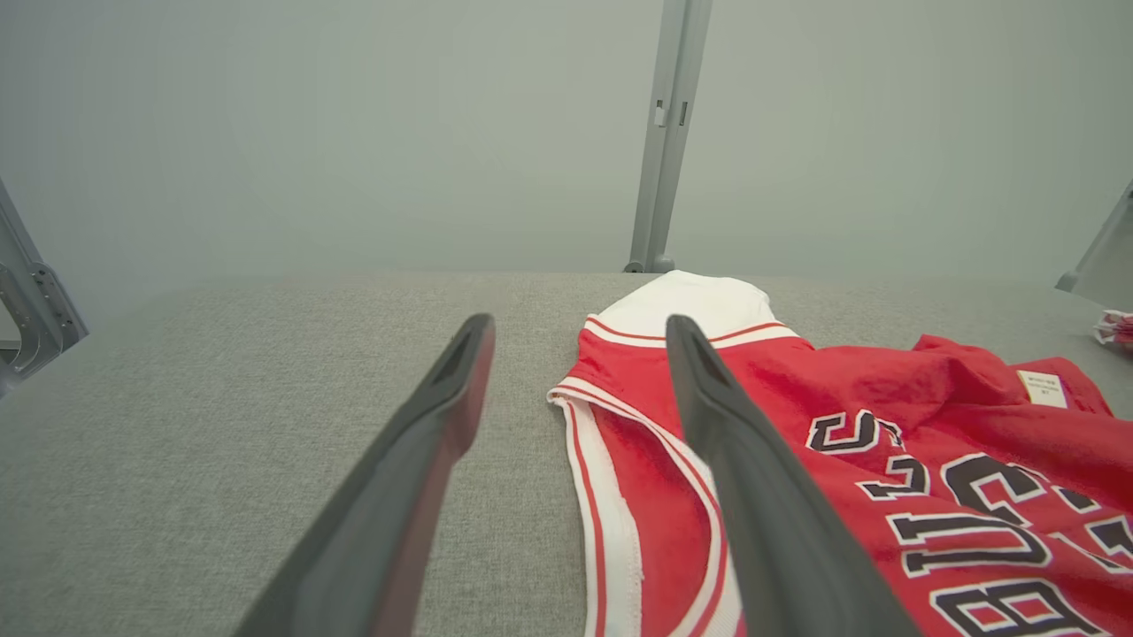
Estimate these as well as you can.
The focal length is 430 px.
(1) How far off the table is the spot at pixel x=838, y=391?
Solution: Relative to the table, the height of the spot at pixel x=838, y=391 is 1.0 in.
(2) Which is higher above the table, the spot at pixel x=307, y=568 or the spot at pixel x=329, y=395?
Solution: The one that's higher is the spot at pixel x=307, y=568.
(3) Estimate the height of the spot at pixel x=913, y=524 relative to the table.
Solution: The spot at pixel x=913, y=524 is 0.9 in above the table.
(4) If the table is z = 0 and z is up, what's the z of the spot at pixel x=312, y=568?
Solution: The spot at pixel x=312, y=568 is 5.4 in above the table.
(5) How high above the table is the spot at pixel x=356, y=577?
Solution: Relative to the table, the height of the spot at pixel x=356, y=577 is 5.3 in.
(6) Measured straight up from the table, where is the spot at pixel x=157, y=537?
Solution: Measured up from the table, the spot at pixel x=157, y=537 is at 0.0 in.
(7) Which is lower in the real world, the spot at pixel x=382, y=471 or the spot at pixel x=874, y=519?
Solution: The one that's lower is the spot at pixel x=874, y=519.
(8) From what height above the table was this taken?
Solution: The camera is 7.5 in above the table.
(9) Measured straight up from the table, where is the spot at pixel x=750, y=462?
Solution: Relative to the table, the height of the spot at pixel x=750, y=462 is 5.2 in.
